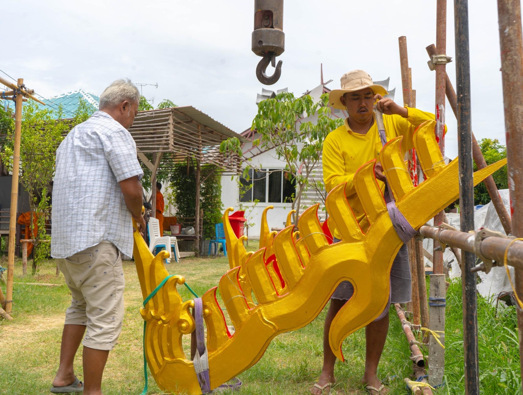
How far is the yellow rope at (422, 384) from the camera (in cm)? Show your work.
Edge pixels: (408, 387), (433, 387)
Real size ≈ 13.0 cm
Apparent size = 433 − 408 = 25 px
Focal length ≈ 450 px
Depth = focal length × real size ÷ apparent size = 450 × 13.0 ÷ 25 = 234.0 cm
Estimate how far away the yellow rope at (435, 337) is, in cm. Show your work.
Edge pixels: (420, 328), (445, 348)
Real size ≈ 16.1 cm
Apparent size = √((445 − 420)² + (348 − 328)²) = 32 px
Depth = focal length × real size ÷ apparent size = 450 × 16.1 ÷ 32 = 226.4 cm
